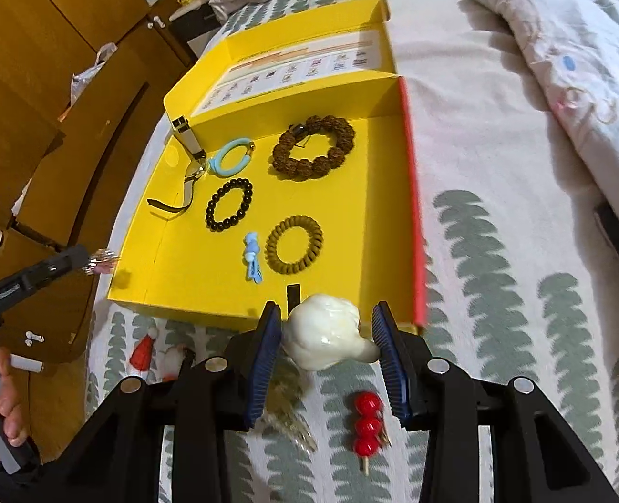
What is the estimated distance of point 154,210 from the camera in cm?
35.7

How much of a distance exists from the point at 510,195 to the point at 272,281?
23.6 cm

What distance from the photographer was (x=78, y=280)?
0.886 meters

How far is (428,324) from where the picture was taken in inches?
8.20

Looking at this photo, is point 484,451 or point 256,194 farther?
point 256,194

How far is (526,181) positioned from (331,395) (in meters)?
0.265

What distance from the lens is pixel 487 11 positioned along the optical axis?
0.325 metres

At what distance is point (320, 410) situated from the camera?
0.724 feet

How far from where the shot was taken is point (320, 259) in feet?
0.851

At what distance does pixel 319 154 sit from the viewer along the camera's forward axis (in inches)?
12.50

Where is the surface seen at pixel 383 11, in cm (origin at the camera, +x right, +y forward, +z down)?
(11.5, 34.9, -38.8)

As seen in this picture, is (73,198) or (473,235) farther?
(73,198)

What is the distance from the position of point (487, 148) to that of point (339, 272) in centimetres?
19.7

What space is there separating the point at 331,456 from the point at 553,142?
1.239ft

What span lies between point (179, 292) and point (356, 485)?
0.874 feet

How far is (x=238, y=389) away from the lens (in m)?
0.074

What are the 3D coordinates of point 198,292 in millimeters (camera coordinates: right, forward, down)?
(-119, 299, 45)

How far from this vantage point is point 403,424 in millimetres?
66

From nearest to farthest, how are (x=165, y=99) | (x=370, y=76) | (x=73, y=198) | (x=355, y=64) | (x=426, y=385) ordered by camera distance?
(x=426, y=385) → (x=370, y=76) → (x=355, y=64) → (x=165, y=99) → (x=73, y=198)

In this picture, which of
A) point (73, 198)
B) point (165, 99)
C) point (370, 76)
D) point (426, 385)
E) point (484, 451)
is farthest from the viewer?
point (73, 198)

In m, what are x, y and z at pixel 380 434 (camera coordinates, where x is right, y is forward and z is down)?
(0.051, 0.188, 0.139)

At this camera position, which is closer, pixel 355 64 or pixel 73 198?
pixel 355 64

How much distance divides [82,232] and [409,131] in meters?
1.075
